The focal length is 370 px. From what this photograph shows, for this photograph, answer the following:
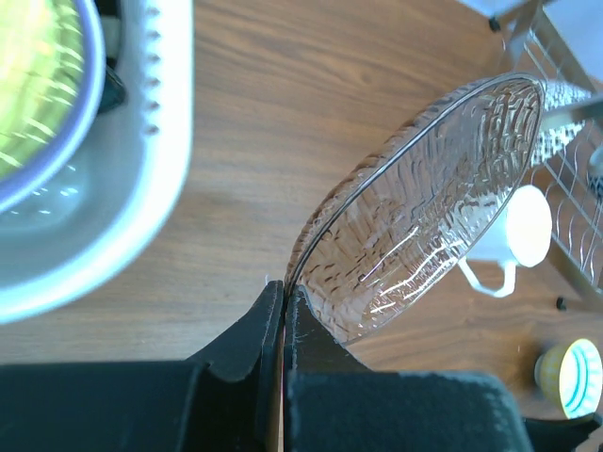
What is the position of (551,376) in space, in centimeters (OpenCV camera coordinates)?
(35.6, 21.5, 52.9)

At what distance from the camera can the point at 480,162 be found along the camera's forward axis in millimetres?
163

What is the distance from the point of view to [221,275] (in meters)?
0.338

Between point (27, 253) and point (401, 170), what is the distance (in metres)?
0.239

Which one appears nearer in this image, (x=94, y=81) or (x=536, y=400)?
(x=94, y=81)

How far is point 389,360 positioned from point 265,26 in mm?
390

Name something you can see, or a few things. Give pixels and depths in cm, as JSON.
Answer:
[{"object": "orange plate", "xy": [28, 85], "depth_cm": 17.9}]

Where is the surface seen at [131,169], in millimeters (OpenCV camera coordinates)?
(-90, -31, 186)

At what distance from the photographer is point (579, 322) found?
0.647 metres

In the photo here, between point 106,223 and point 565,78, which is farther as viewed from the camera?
point 565,78

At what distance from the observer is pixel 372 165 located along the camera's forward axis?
0.375ft

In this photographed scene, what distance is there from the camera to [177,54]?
18.0cm

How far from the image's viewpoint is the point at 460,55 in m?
0.510

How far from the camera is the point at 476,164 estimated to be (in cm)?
16.2

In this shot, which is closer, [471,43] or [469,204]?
[469,204]

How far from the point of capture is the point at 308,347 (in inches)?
3.28

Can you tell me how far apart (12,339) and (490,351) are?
0.550 meters
